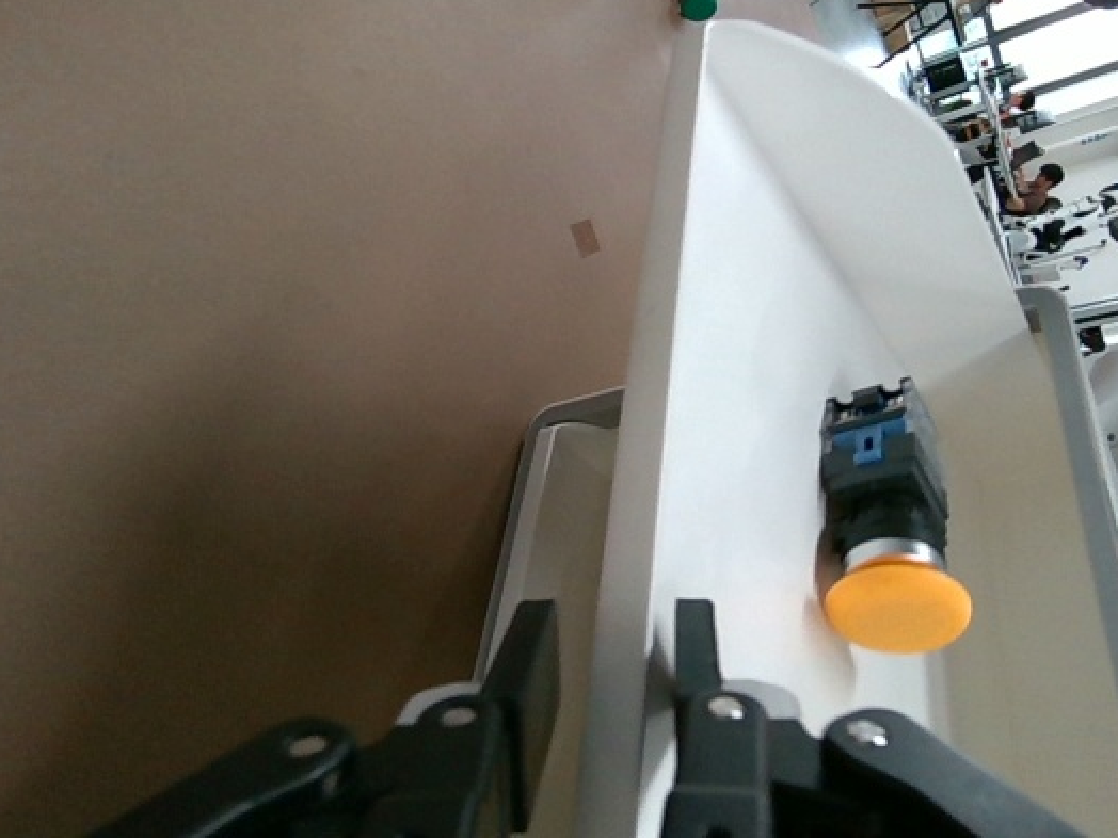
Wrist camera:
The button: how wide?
0.04 m
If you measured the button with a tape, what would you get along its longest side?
0.08 m
